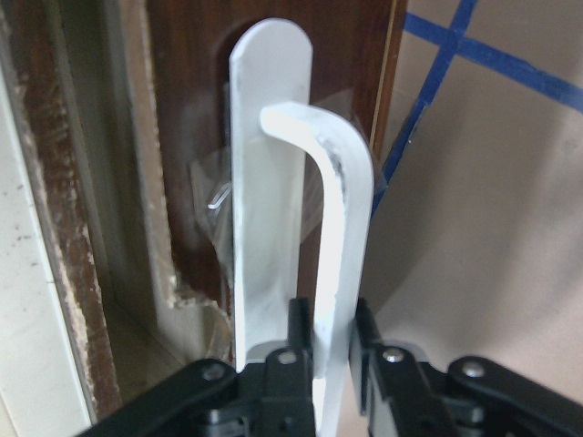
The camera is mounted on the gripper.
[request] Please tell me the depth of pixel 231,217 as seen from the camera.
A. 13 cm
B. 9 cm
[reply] A
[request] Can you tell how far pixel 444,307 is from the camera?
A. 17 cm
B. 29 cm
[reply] B
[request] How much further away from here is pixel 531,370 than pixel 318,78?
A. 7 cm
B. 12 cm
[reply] B
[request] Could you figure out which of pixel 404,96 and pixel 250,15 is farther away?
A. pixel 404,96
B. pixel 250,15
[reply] A
